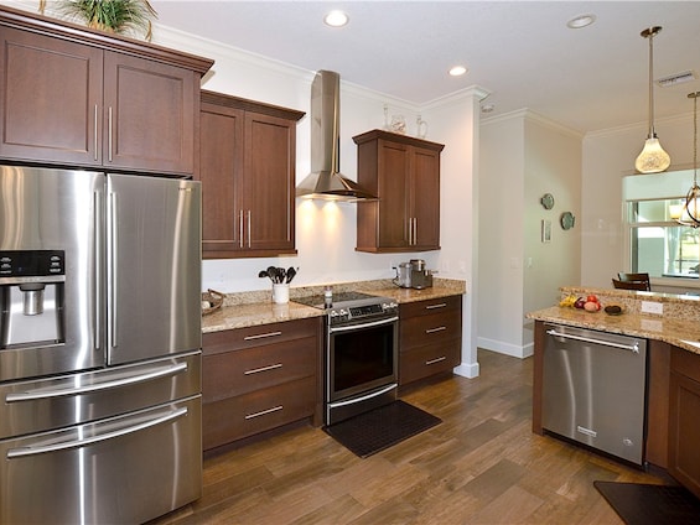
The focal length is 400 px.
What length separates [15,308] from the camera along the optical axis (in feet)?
5.93

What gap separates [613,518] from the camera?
81.4 inches

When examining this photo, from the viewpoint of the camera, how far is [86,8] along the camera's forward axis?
210 centimetres

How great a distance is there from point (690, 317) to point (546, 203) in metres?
2.72

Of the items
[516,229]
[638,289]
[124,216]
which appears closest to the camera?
[124,216]

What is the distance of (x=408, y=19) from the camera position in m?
2.76

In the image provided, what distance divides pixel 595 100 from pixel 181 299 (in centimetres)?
471

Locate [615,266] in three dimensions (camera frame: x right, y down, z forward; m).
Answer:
(3.77, 0.06, 5.59)

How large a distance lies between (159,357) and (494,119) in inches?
184

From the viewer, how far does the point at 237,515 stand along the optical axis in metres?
2.16

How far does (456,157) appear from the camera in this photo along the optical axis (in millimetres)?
4257

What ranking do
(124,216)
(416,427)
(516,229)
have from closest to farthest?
(124,216), (416,427), (516,229)

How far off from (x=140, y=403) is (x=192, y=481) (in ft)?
1.81

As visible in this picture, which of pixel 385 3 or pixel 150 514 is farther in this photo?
pixel 385 3

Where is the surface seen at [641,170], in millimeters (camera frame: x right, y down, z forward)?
(2216, -701, 2991)

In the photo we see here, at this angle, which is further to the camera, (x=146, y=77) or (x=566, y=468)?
(x=566, y=468)

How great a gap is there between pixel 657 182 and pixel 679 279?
4.32 ft

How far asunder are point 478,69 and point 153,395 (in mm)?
3571

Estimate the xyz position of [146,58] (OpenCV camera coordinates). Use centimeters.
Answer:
(-105, -105, 211)

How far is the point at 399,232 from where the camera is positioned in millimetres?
4061

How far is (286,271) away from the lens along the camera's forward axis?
3393 millimetres

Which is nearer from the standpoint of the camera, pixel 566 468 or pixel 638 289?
pixel 566 468

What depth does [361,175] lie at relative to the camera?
4061 millimetres
